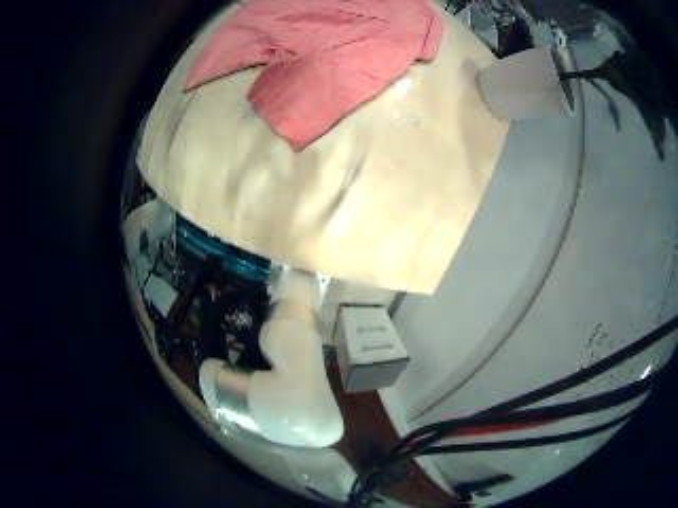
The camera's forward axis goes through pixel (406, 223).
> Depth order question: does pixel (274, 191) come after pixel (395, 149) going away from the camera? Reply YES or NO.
NO.
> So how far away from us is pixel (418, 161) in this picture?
309mm.
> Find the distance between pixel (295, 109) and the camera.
189mm.
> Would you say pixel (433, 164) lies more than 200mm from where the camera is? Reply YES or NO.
YES.
